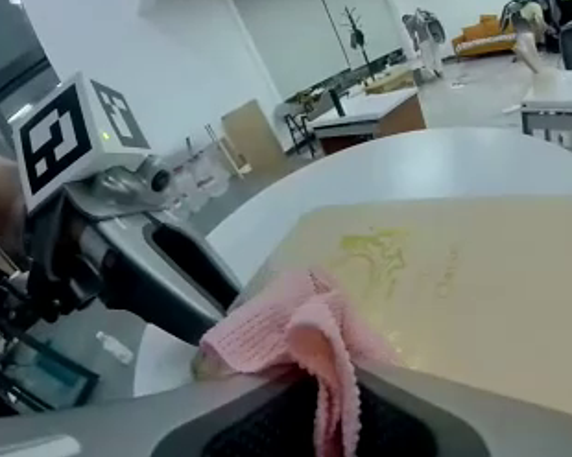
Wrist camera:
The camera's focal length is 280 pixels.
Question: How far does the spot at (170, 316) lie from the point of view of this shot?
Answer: ~0.15 m

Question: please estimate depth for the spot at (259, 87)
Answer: ~3.93 m

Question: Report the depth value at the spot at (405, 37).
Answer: ~4.90 m

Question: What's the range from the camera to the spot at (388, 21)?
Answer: ~4.86 m

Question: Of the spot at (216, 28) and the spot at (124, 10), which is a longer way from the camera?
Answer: the spot at (216, 28)

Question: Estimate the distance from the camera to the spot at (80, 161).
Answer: ~0.14 m

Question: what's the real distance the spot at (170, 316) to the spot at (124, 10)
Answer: ~4.27 m

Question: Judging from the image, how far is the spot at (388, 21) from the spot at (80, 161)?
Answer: ~6.85 m

